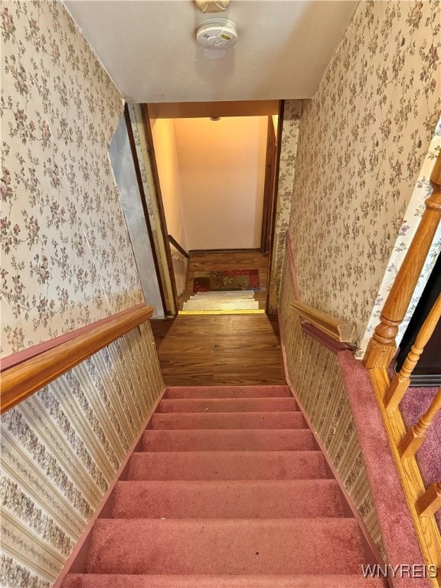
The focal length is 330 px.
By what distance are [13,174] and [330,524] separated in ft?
5.27

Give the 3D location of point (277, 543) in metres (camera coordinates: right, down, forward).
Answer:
(0.21, 0.93, 1.23)

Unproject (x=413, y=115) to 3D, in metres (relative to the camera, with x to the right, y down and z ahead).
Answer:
(0.56, -0.52, 0.96)

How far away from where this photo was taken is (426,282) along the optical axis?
1191 millimetres

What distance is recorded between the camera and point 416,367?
4.69 feet

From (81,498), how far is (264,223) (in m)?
5.20

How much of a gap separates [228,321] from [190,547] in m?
2.86

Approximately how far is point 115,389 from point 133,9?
1.66 m

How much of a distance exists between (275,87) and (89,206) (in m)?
1.36

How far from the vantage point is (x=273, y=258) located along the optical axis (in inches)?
143

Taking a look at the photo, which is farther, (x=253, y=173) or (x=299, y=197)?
(x=253, y=173)

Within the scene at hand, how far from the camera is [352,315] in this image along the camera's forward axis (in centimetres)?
144

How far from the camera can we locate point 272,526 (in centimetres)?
127

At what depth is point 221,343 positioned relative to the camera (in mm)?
3730

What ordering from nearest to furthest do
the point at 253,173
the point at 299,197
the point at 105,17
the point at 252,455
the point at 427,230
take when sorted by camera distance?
1. the point at 427,230
2. the point at 105,17
3. the point at 252,455
4. the point at 299,197
5. the point at 253,173

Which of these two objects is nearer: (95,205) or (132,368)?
(95,205)

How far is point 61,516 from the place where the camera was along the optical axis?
1.09 metres

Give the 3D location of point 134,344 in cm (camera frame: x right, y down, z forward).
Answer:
(-52, 31, 202)

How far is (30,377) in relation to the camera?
2.61 ft

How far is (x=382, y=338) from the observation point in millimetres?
1252

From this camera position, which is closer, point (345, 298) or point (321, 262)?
point (345, 298)

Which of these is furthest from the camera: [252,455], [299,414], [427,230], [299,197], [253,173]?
[253,173]

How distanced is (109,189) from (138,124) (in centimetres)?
138
